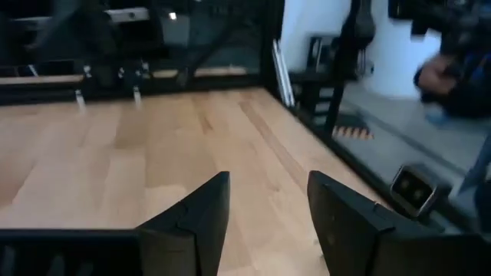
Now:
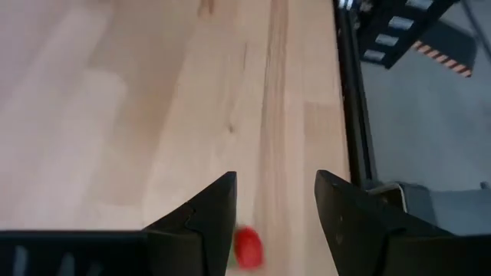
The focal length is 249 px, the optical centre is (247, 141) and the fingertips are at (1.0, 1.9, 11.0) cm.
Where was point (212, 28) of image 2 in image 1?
[220, 139]
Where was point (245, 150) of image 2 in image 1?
[296, 198]
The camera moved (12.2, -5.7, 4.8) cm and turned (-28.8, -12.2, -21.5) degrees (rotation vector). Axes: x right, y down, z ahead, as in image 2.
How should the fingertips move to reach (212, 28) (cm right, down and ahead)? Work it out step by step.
Same point in image 1: (220, 139)
Lens distortion: small
Without the rotation = (220, 139) rotated by (28.8, 12.2, 21.5) degrees = (302, 3)
Parallax in x = 302 - 212 = 90 px
Pixels from centre = 302 - 247 = 55 px
Depth = (focal length · move right - pixels from centre · move ahead) / parallax = (249 · 12.2 - 55 · 4.8) / 90 = (3037.8 - 264) / 90 = 2773.8 / 90 = 30.8 cm
Right of the camera = (x - centre x) · depth / focal length = (212 - 247) · 30.8 / 249 = -4.3 cm
Down from the camera = (y - centre y) · depth / focal length = (28 - 141) · 30.8 / 249 = -14.0 cm
From the fingertips = (right, down, depth) - fingertips = (-4.3, -14.0, 30.8) - (1.0, 1.9, 11.0) = (-5.3, -15.9, 19.8) cm
Between the fingers? no
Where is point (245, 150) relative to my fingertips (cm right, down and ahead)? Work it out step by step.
Same point in image 1: (296, 198)
Lens distortion: small
Without the rotation = (296, 198) rotated by (28.8, 12.2, 21.5) degrees = (352, 98)
Parallax in x = 352 - 245 = 107 px
Pixels from centre = 352 - 247 = 105 px
Depth = (focal length · move right - pixels from centre · move ahead) / parallax = (249 · 12.2 - 105 · 4.8) / 107 = (3037.8 - 504) / 107 = 2533.8 / 107 = 23.7 cm
Right of the camera = (x - centre x) · depth / focal length = (245 - 247) · 23.7 / 249 = -0.2 cm
Down from the camera = (y - centre y) · depth / focal length = (150 - 141) · 23.7 / 249 = 0.9 cm
From the fingertips = (right, down, depth) - fingertips = (-0.2, 0.9, 23.7) - (1.0, 1.9, 11.0) = (-1.2, -1.0, 12.7) cm
Between the fingers? no
